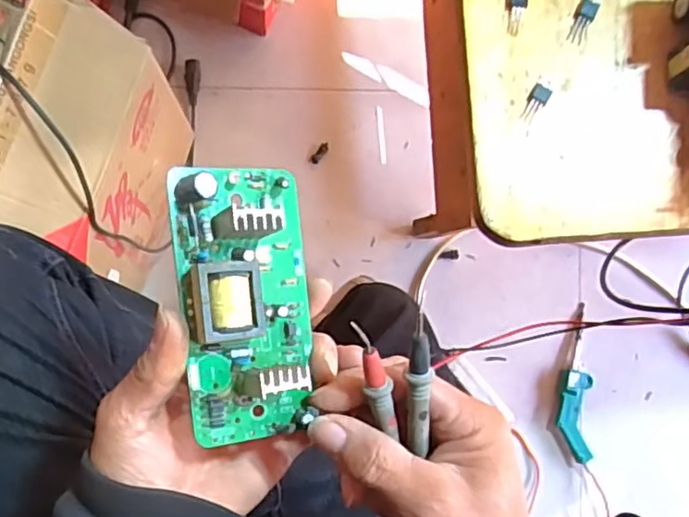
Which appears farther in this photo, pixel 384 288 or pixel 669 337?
pixel 669 337

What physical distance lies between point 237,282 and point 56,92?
0.382m

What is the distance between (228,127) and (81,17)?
353mm

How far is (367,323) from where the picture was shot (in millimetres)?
650

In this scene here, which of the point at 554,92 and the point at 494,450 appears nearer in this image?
the point at 494,450

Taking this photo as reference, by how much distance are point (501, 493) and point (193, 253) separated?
179 millimetres

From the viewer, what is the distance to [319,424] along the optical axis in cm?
28.7

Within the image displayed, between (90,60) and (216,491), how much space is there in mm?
424

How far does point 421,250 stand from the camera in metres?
0.900

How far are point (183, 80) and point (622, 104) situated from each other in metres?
0.682

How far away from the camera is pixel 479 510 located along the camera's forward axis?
270mm

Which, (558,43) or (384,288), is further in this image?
(384,288)

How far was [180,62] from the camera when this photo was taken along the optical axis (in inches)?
35.91

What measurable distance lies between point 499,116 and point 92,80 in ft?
1.281

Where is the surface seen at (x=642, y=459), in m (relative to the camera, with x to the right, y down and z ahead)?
(0.429, 0.292, 0.881)

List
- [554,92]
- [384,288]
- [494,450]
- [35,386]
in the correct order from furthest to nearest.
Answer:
[384,288]
[35,386]
[554,92]
[494,450]

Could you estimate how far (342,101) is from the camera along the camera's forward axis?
91.9 cm

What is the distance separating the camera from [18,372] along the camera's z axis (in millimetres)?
426

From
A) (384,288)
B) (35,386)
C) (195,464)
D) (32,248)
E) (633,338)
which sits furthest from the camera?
(633,338)

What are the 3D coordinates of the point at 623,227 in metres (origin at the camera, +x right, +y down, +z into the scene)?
(0.155, -0.015, 0.356)

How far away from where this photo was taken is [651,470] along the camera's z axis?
871 mm

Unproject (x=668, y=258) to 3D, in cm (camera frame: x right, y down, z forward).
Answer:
(47.3, 0.5, 93.5)

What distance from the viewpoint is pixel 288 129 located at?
35.90 inches
